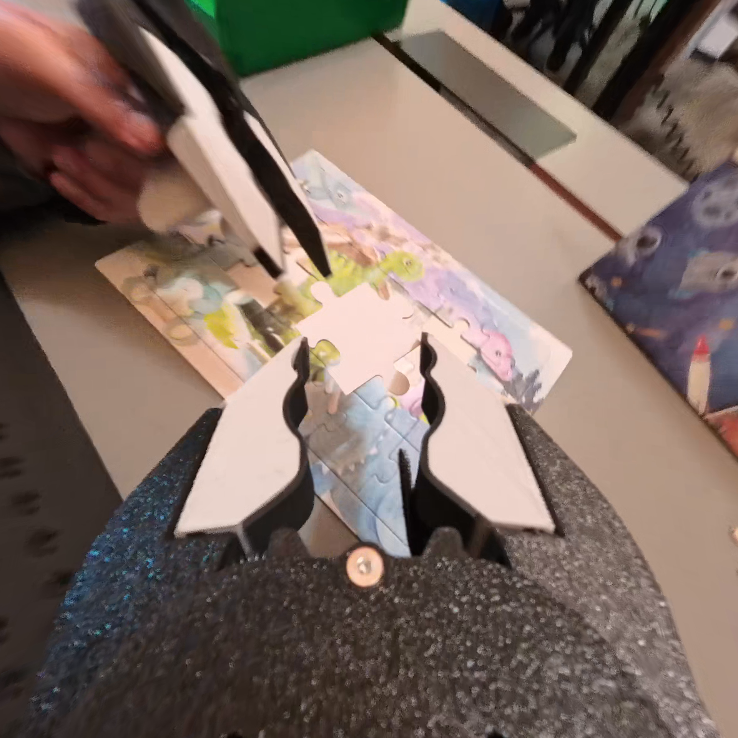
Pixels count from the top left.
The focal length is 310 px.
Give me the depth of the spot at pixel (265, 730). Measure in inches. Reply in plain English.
The spot at pixel (265, 730) lies at roughly 1.4 inches from the camera.
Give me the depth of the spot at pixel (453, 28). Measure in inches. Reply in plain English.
The spot at pixel (453, 28) lies at roughly 17.5 inches from the camera.
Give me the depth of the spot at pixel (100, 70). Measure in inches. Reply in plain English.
The spot at pixel (100, 70) lies at roughly 5.2 inches from the camera.
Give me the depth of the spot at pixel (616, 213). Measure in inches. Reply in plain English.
The spot at pixel (616, 213) lies at roughly 13.2 inches from the camera.
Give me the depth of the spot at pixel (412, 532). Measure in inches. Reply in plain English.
The spot at pixel (412, 532) lies at roughly 7.3 inches from the camera.
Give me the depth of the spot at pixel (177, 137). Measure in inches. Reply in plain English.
The spot at pixel (177, 137) lies at roughly 4.8 inches from the camera.
